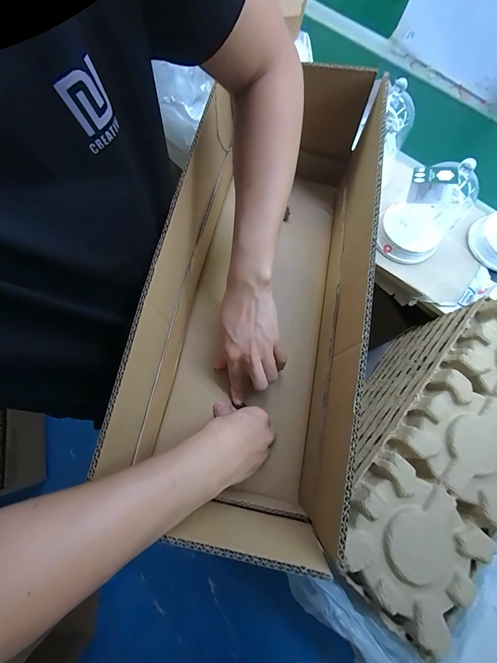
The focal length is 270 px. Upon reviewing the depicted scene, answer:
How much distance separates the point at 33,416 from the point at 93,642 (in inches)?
33.94

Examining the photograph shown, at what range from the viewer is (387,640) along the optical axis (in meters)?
0.36

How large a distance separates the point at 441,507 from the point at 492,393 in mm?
203

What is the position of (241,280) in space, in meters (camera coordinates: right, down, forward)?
(-0.009, -0.059, 0.308)

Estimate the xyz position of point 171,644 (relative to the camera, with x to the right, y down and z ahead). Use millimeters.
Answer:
(-300, 1213, 1035)

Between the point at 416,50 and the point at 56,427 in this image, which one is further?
the point at 56,427

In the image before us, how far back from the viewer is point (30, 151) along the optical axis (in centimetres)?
17.6

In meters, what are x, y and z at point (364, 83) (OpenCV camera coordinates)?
(0.156, -0.334, 0.359)

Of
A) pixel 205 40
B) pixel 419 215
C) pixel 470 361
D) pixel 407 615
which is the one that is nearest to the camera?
pixel 205 40

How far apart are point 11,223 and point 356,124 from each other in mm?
469

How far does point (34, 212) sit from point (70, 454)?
1331mm

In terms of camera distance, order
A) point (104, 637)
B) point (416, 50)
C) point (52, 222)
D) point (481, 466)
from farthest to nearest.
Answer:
point (104, 637), point (416, 50), point (481, 466), point (52, 222)

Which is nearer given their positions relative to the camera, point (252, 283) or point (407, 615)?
point (252, 283)

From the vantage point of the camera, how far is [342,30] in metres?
0.95

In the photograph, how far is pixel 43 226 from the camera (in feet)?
0.62

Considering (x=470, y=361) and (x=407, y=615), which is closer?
(x=407, y=615)

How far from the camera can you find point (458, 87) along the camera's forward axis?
817 mm

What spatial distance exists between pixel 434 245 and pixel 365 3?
3.864ft

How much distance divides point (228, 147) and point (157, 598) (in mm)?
1573

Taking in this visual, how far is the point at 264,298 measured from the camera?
1.045 feet

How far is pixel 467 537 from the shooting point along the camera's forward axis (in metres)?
0.38

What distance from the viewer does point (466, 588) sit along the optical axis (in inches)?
14.13

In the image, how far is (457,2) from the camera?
0.73m
